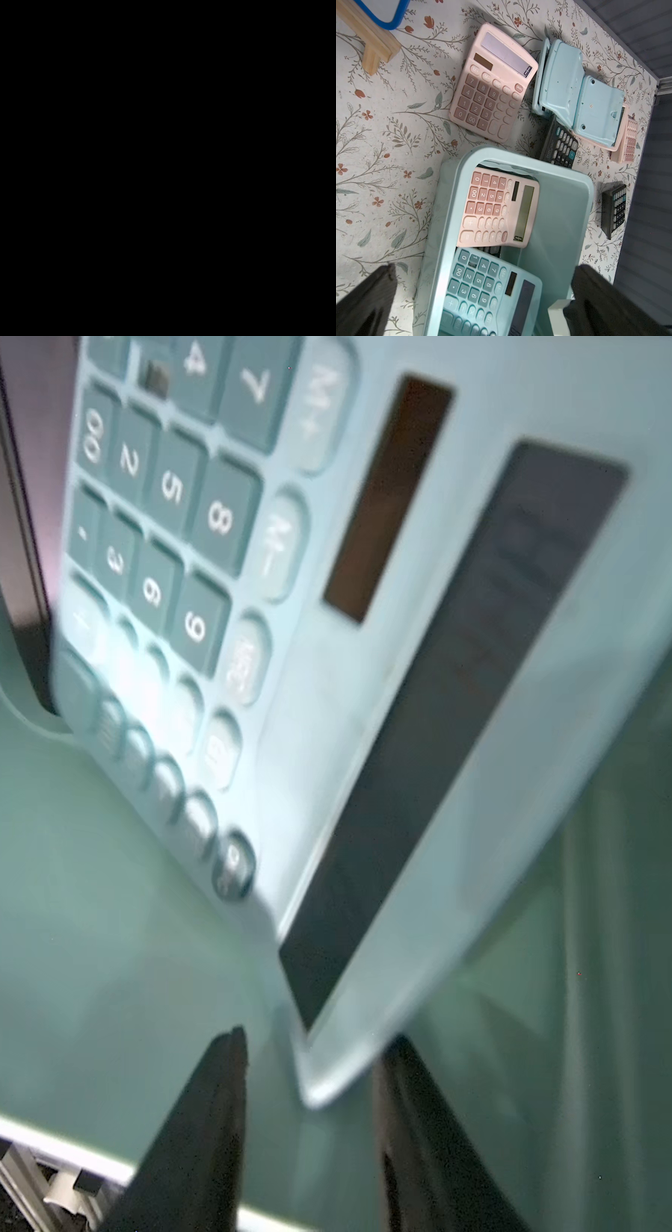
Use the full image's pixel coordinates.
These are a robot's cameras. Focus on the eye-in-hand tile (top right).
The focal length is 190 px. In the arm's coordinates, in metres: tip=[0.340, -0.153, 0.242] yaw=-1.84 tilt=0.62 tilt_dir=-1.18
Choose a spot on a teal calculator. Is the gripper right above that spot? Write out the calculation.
Teal calculator: at (483, 288)
Where the gripper would land: (409, 188)
Error right in the image ≈ 0.091 m
Error up in the image ≈ -0.144 m
Image right, in the arm's axes = (cos(yaw), sin(yaw)) = (cos(-1.84), sin(-1.84)) = (-0.266, -0.964)
Image up, in the arm's axes = (-sin(yaw), cos(yaw)) = (0.964, -0.266)
Move = error right × image right + error up × image up = 0.091 × (-0.266, -0.964) + (-0.144) × (0.964, -0.266) = (-0.163, -0.049) m
New position = tip + move = (0.340, -0.153) + (-0.163, -0.049) = (0.177, -0.202) m
Distance to move = √((-0.163)² + (-0.049)²) = 0.170 m
Lined up (within 0.02 m)? 0.170 ≥ 0.02, so no
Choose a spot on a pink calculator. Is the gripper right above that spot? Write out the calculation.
Pink calculator: at (496, 206)
Where the gripper would land: (409, 188)
Error right in the image ≈ 0.125 m
Error up in the image ≈ -0.033 m
Image right, in the arm's axes = (cos(yaw), sin(yaw)) = (cos(-1.84), sin(-1.84)) = (-0.266, -0.964)
Image up, in the arm's axes = (-sin(yaw), cos(yaw)) = (0.964, -0.266)
Move = error right × image right + error up × image up = 0.125 × (-0.266, -0.964) + (-0.033) × (0.964, -0.266) = (-0.065, -0.112) m
New position = tip + move = (0.340, -0.153) + (-0.065, -0.112) = (0.275, -0.265) m
Distance to move = √((-0.065)² + (-0.112)²) = 0.129 m
Lined up (within 0.02 m)? 0.129 ≥ 0.02, so no
